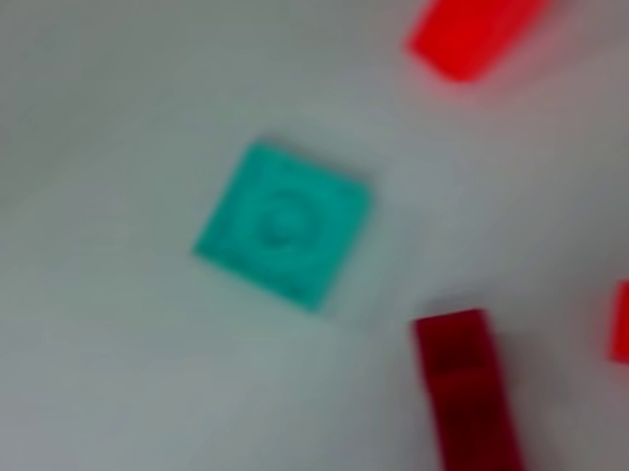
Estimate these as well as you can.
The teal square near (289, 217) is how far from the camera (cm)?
Approx. 23.7 cm
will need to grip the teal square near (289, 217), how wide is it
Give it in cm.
Approx. 3.4 cm
